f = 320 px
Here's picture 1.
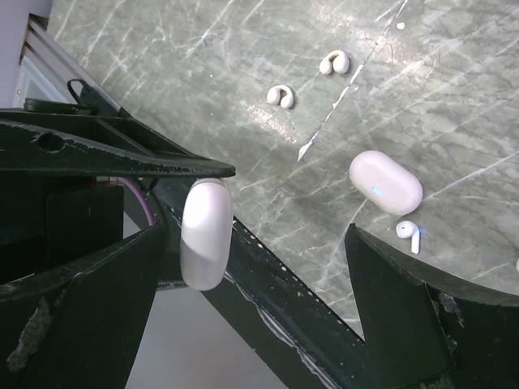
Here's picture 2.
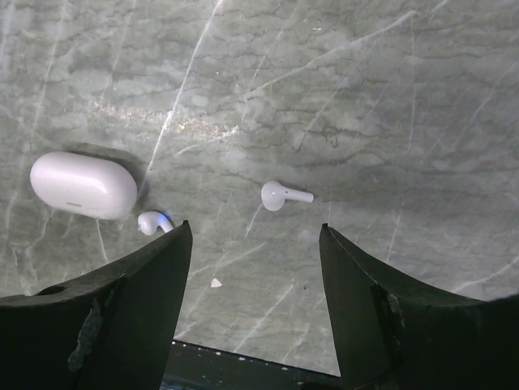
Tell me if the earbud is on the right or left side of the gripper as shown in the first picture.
right
